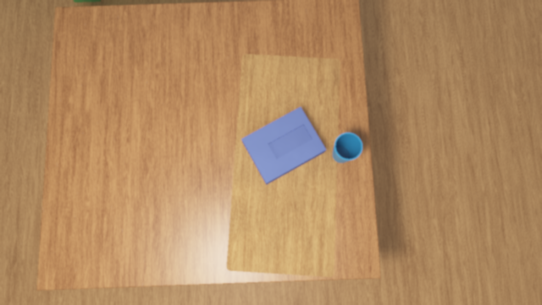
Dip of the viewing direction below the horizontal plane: 79°
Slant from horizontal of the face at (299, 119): 0°
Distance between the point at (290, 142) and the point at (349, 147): 15.8 cm
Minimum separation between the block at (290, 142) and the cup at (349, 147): 1.7 cm
